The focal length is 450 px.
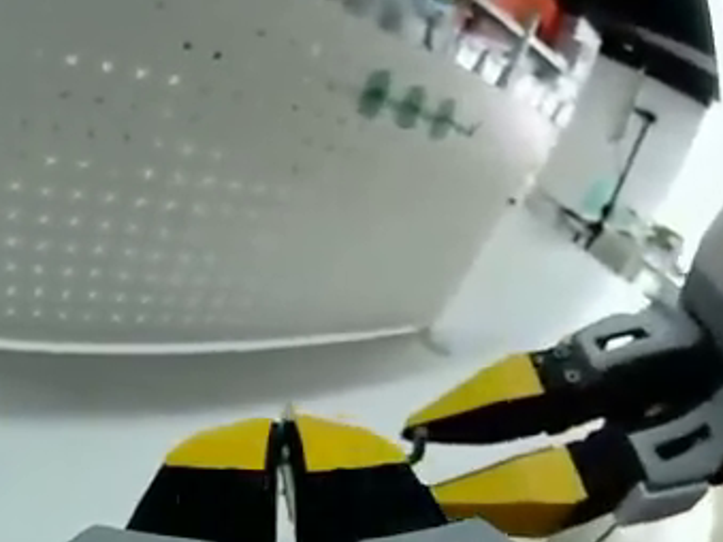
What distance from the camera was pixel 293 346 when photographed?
55.4 centimetres

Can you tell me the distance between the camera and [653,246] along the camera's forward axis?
325.4cm

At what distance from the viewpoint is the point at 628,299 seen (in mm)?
1554

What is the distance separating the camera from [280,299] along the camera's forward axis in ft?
1.619

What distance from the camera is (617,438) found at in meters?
0.121

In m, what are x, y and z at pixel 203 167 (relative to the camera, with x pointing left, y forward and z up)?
(0.126, 0.342, 0.082)

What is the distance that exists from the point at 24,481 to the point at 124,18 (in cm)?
35.5

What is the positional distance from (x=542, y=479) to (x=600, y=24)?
17.870ft

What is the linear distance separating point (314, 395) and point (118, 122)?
35.5 centimetres

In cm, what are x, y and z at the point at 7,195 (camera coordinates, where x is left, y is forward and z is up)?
(25.9, 25.6, 4.8)

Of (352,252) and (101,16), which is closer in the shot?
(101,16)

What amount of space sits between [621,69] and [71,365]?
19.506 feet

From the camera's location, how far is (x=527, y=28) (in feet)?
10.300

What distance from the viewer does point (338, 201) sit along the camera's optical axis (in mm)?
448

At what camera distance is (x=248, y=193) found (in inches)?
15.06

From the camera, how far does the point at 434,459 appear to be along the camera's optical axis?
19.51 inches

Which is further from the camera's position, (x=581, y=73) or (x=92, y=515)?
(x=581, y=73)

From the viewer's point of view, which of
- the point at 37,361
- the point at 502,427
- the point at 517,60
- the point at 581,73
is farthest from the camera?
the point at 581,73

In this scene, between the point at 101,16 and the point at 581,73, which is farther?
the point at 581,73

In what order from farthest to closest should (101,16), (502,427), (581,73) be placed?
1. (581,73)
2. (101,16)
3. (502,427)

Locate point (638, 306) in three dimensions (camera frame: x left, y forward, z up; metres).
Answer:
(-1.109, 1.558, -0.176)

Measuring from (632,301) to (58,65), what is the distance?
1.868 metres

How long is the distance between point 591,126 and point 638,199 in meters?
1.028
